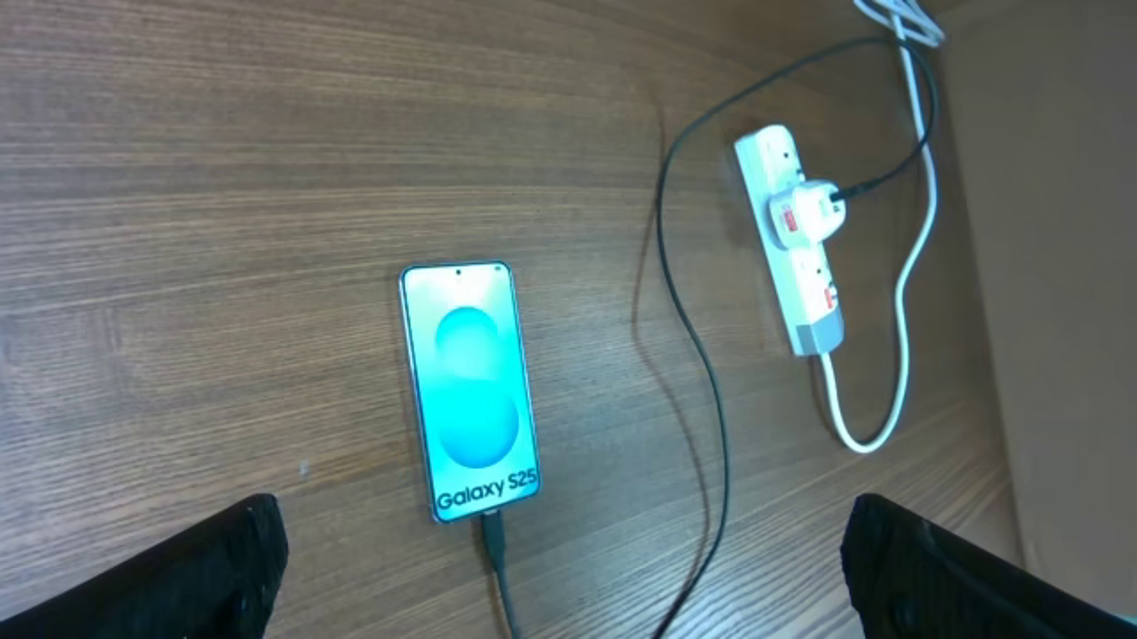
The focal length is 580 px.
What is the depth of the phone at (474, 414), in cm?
33.6
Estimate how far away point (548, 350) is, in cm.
37.6
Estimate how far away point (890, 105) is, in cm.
67.5
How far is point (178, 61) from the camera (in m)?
0.276
